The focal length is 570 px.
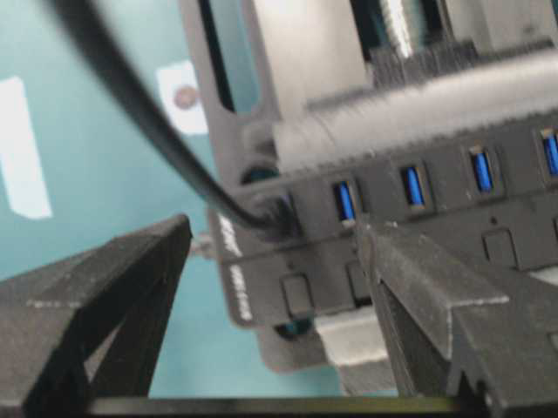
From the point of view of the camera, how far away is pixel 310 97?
7.92 inches

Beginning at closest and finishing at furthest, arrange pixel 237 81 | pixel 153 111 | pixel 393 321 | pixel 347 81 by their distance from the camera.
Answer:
pixel 153 111 → pixel 393 321 → pixel 347 81 → pixel 237 81

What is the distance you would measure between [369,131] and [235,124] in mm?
69

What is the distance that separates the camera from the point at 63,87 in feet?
0.80

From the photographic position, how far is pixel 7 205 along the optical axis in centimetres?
25.0

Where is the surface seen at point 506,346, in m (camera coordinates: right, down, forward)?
(0.030, 0.017, 0.080)

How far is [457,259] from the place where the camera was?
109mm

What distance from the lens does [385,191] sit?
0.568ft

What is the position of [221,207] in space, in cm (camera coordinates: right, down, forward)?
(-1.3, -0.3, 10.9)

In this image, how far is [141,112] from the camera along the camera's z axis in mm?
75

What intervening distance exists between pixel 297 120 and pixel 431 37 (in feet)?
0.17

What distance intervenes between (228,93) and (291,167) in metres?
0.07

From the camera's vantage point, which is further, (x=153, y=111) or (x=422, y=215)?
(x=422, y=215)

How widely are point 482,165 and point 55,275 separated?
0.409 feet

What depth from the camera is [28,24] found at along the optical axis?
0.25 metres

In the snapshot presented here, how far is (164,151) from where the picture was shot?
0.276 feet

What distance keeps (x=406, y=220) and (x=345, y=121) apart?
36 millimetres

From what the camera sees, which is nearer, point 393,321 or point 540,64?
point 393,321

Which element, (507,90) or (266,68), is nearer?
(507,90)

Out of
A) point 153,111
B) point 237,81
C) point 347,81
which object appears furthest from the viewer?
point 237,81

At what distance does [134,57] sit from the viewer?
0.24 meters

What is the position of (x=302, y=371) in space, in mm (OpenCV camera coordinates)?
(6, 61, 237)
